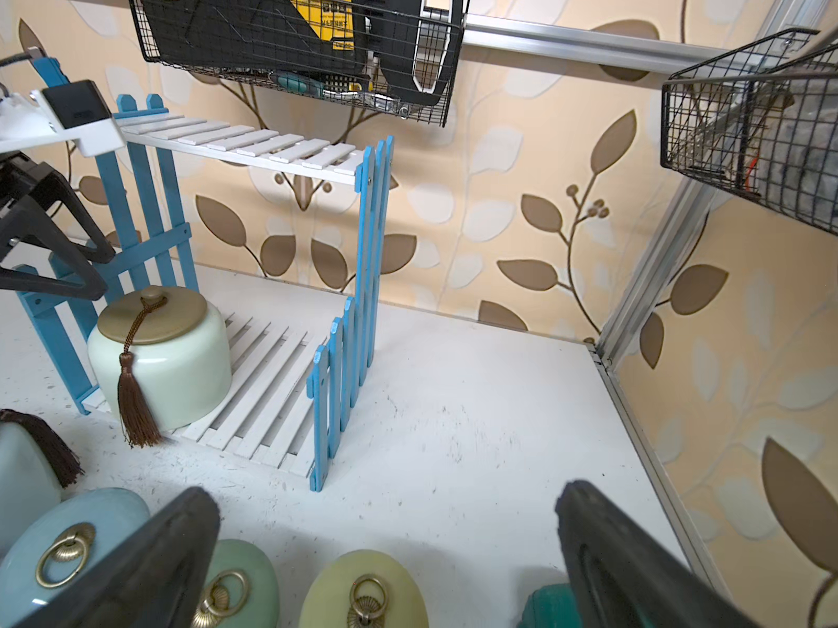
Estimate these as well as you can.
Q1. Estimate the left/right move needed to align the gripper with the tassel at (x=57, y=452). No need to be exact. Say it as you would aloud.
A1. Twelve inches left

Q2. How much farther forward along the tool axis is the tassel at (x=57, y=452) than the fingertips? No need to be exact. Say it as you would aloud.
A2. Six inches

